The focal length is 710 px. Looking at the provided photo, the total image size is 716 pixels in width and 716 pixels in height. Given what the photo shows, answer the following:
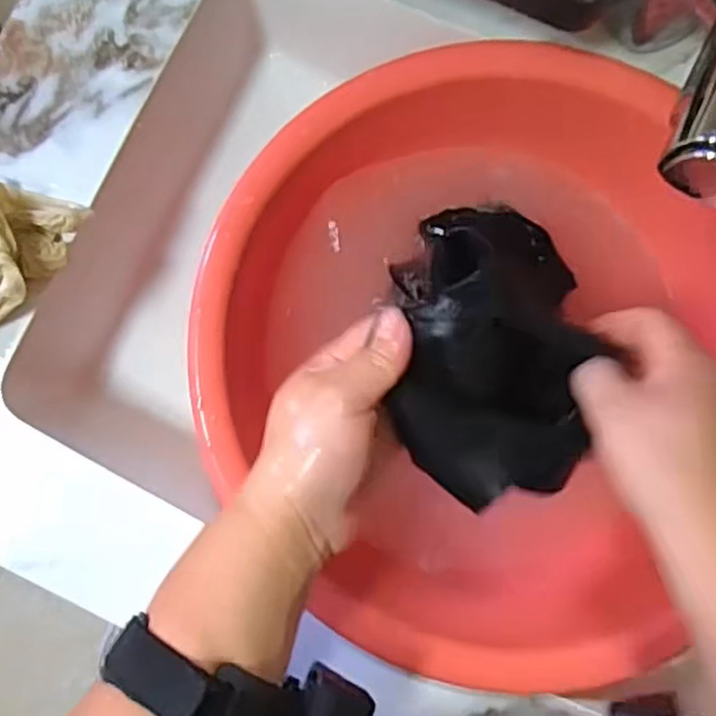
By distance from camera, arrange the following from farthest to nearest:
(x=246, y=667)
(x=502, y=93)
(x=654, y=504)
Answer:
(x=502, y=93), (x=654, y=504), (x=246, y=667)

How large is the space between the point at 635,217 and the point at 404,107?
0.547ft

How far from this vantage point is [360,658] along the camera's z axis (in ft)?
1.342

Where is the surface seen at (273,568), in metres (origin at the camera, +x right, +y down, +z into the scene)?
(-0.037, 0.087, 0.306)

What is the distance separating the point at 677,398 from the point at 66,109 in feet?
1.160

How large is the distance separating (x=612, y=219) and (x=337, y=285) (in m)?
0.185

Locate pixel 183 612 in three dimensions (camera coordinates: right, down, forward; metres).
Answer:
(-0.072, 0.102, 0.293)

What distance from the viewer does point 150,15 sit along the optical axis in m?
0.396

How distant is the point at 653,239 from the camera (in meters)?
0.470

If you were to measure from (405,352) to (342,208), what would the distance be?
0.166 meters

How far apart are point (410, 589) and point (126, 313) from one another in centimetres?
26.1

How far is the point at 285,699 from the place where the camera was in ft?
1.018

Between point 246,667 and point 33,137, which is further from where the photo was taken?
point 33,137

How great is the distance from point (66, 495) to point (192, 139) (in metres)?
0.244

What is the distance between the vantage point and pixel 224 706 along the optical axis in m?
0.285

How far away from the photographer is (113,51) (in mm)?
394

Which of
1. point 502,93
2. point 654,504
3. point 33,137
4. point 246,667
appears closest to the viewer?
point 246,667

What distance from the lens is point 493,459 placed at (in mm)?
367

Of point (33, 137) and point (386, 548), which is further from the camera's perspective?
point (386, 548)

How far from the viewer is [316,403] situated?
321 millimetres

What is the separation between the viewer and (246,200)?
1.288 feet

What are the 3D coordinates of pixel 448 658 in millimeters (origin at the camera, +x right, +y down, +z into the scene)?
(48, 167, 426)
